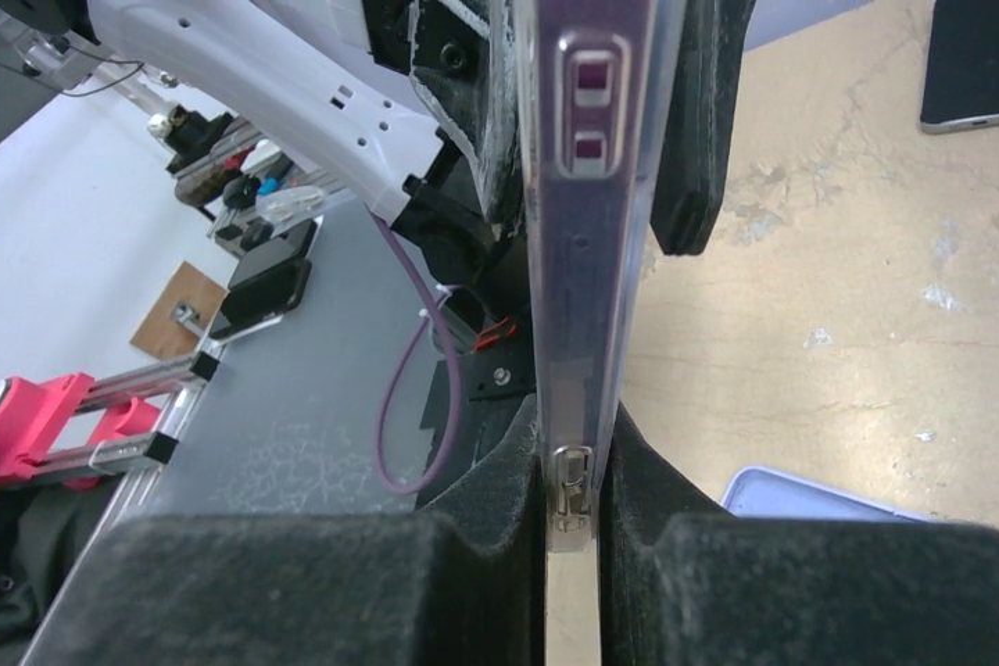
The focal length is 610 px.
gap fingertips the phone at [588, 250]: 9 cm
